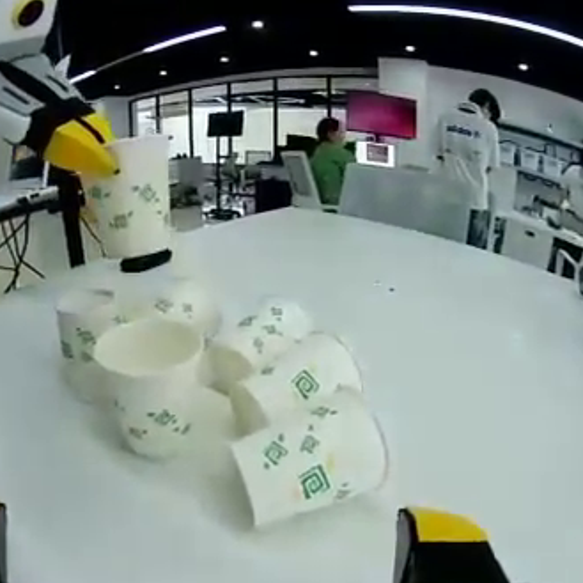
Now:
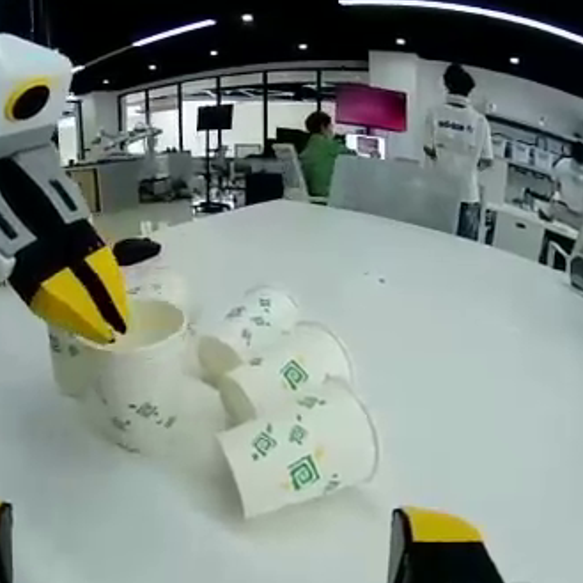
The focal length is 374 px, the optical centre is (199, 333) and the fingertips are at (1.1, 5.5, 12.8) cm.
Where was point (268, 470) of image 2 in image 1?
[279, 479]
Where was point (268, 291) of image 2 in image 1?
[280, 300]
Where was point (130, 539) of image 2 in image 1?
[140, 543]
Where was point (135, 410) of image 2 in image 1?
[153, 418]
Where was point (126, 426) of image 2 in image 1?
[143, 434]
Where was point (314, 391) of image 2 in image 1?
[325, 401]
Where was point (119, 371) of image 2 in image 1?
[134, 379]
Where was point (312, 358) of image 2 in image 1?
[324, 368]
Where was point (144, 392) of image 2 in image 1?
[159, 400]
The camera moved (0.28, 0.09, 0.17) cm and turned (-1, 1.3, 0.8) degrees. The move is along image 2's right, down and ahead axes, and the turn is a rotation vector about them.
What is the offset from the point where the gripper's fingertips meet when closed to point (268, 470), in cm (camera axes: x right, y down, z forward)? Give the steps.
In image 1: (279, 479)
Lens distortion: too large to triangulate
Estimated depth ~ 18.7 cm
Right of the camera ~ 3.7 cm
Down from the camera ~ 7.3 cm
From the fingertips = (right, down, depth) - fingertips = (3.7, 7.3, 18.7) - (1.1, 5.5, 12.8) = (2.6, 1.8, 5.9) cm
If I closed now, would that point be between the fingertips? no
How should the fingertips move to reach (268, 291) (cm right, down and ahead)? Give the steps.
In image 1: (280, 300)
Lens distortion: small
Without the rotation = (280, 300) rotated by (1, -1.3, -0.8) degrees = (271, 293)
Disparity in x = 271 - 268 = 3 px, too small to triangulate
Estimated depth ~ 34.0 cm
Right of the camera ~ 6.4 cm
Down from the camera ~ -3.9 cm
From the fingertips = (right, down, depth) - fingertips = (6.4, -3.9, 34.0) - (1.1, 5.5, 12.8) = (5.3, -9.4, 21.2) cm
If I closed now, would that point be between the fingertips? no
